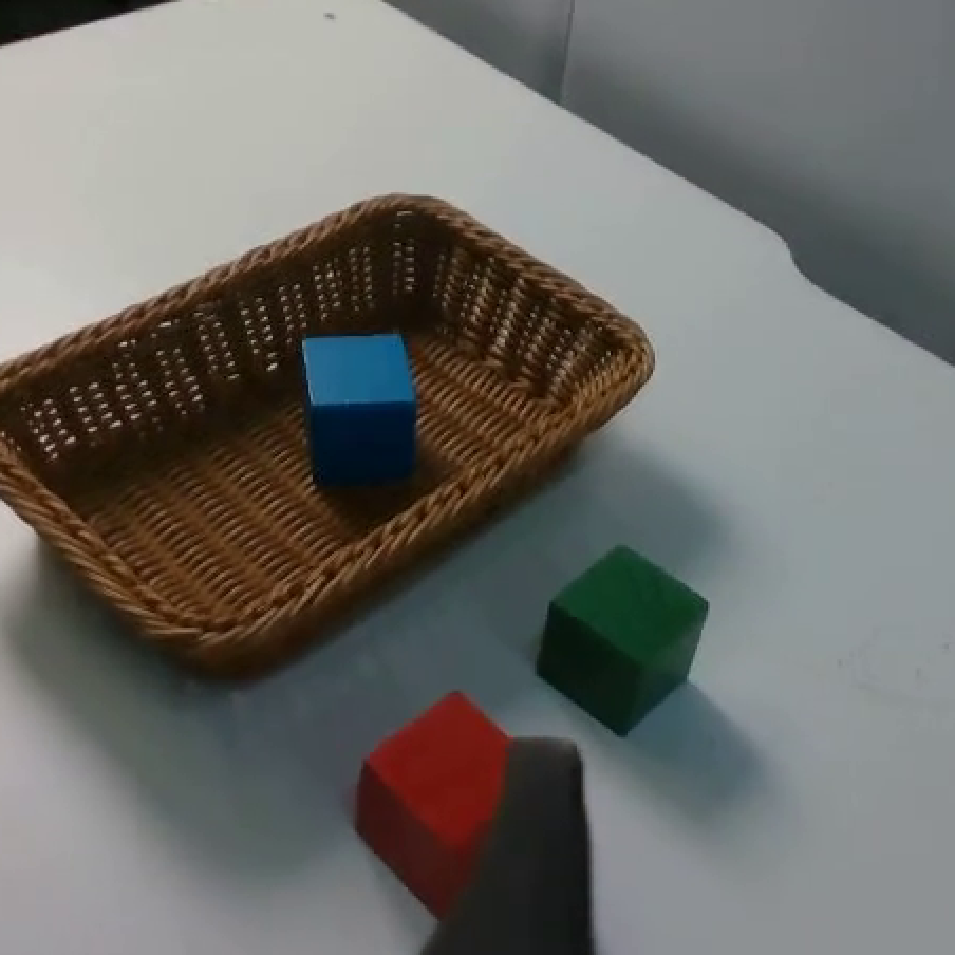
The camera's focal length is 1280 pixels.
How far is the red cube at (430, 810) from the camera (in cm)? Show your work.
Actual size ≈ 6.7 cm
Edge pixels: (383, 859), (505, 736)
Size in pixels = √((505 - 383)² + (859 - 736)²) = 173 px
Depth = focal length · actual size / size in pixels = 1280 · 6.7 / 173 = 49.6 cm
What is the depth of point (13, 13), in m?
2.75
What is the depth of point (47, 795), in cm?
50.8
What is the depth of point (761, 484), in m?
0.69
